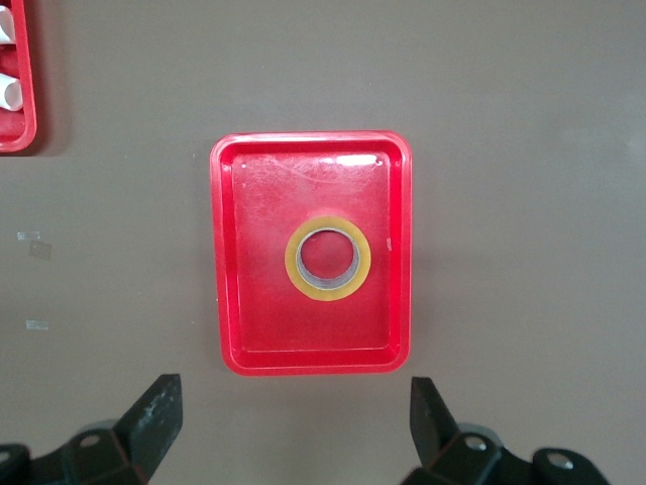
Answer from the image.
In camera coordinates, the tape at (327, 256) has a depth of 56.2 cm.
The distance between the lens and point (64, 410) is 58.9 cm.
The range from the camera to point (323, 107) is 53.5 cm.
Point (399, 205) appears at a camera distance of 53.7 cm.
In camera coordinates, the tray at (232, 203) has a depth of 54.6 cm.
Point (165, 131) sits 53.7 cm from the camera.
